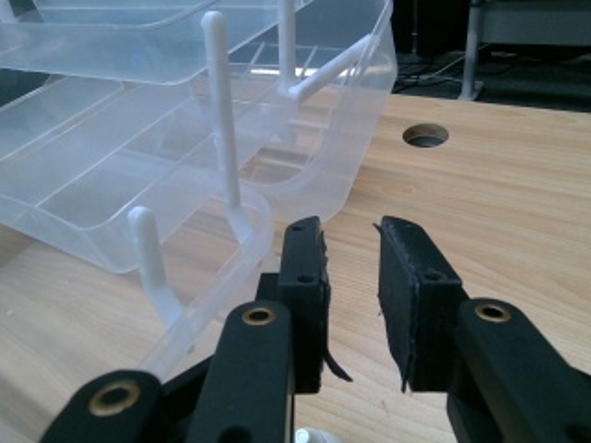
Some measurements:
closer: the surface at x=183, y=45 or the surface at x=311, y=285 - The surface at x=311, y=285.
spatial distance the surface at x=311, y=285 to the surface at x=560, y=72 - 83.4 inches.
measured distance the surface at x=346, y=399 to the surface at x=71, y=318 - 9.3 inches.
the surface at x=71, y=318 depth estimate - 13.4 inches.
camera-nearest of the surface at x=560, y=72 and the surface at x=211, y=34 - The surface at x=211, y=34.
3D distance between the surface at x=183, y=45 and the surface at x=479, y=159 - 12.3 inches.
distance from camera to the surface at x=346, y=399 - 9.7 inches.
